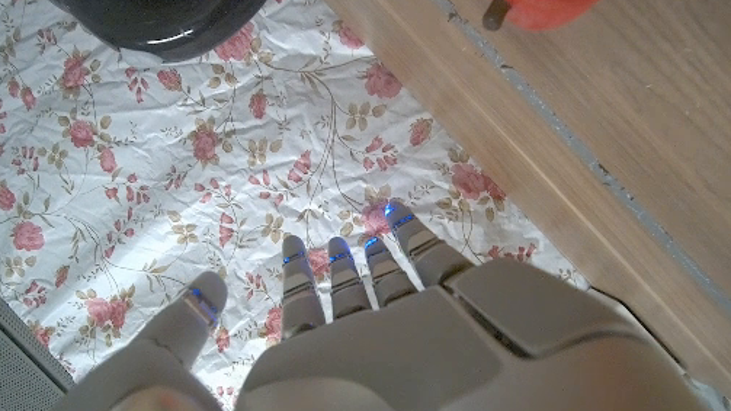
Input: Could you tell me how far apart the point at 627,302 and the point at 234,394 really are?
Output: About 63.0 centimeters
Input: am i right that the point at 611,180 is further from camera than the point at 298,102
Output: Nope
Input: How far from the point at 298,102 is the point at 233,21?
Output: About 34.6 centimeters
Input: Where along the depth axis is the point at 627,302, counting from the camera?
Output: About 47.0 centimeters
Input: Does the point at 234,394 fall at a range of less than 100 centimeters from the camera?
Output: Yep
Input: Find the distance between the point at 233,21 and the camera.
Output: About 21.2 centimeters
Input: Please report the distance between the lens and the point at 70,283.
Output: About 58.3 centimeters
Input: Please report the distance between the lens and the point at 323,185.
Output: About 54.4 centimeters
